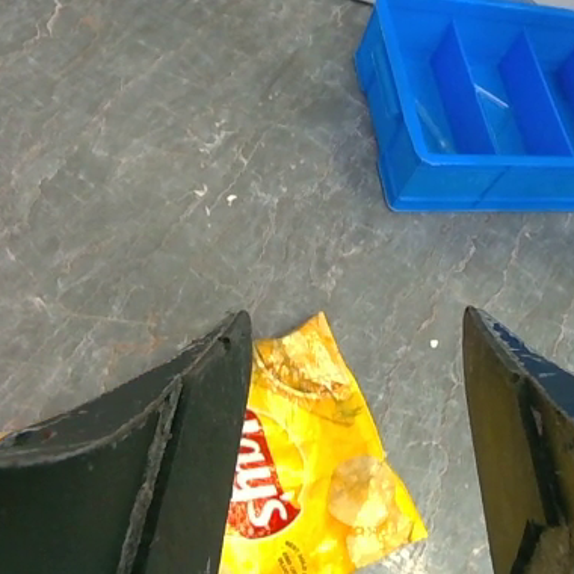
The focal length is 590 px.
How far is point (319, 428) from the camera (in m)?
0.417
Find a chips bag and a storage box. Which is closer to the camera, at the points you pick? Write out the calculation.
Chips bag: pixel (319, 511), depth ≈ 38.1 cm
Storage box: pixel (511, 104), depth ≈ 62.8 cm
Compare the depths: 38.1 < 62.8
Answer: chips bag
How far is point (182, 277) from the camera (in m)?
0.444
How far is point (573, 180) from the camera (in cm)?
53.8
